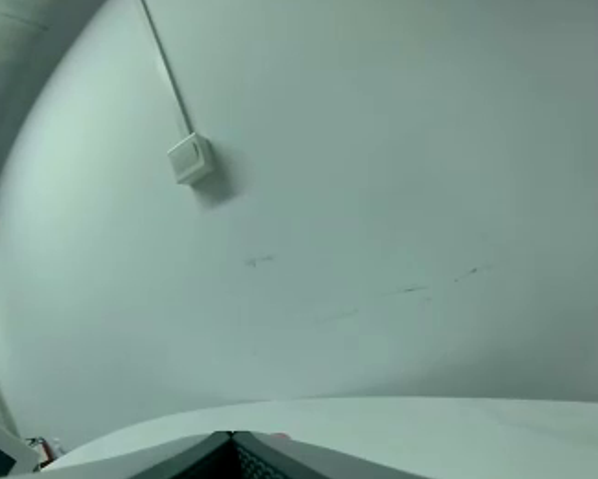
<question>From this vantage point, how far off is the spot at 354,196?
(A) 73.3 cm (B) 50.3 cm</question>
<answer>(B)</answer>
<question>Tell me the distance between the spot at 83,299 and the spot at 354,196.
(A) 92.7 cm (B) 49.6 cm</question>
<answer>(A)</answer>
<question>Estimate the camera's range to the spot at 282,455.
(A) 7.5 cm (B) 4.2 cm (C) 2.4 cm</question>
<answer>(A)</answer>
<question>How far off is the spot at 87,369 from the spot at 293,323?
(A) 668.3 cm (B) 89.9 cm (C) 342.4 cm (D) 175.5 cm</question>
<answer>(B)</answer>
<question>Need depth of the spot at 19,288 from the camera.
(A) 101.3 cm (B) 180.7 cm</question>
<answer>(A)</answer>
